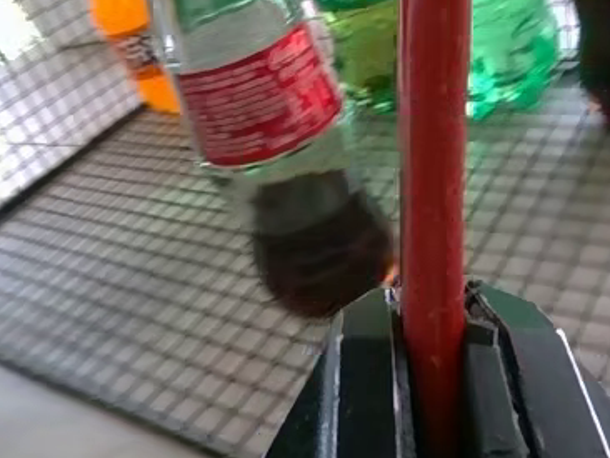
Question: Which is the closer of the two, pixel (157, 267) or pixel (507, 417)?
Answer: Pixel (507, 417)

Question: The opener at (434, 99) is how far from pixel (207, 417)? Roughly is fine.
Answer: 20 cm

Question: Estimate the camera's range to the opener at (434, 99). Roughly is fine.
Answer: 7 cm

